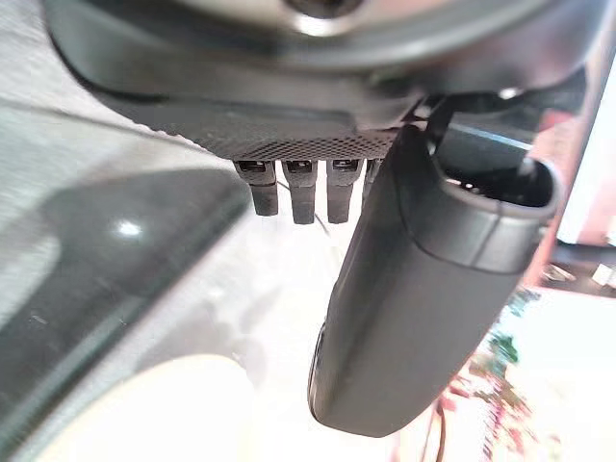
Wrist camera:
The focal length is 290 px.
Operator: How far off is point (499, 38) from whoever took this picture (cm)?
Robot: About 4 cm from the camera.
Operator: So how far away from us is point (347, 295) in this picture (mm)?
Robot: Close to 69 mm.
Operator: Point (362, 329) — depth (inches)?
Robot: That's 3 in.
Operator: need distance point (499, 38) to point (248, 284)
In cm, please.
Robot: About 30 cm apart.
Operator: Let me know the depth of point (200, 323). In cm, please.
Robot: 27 cm.
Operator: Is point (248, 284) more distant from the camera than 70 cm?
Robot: No
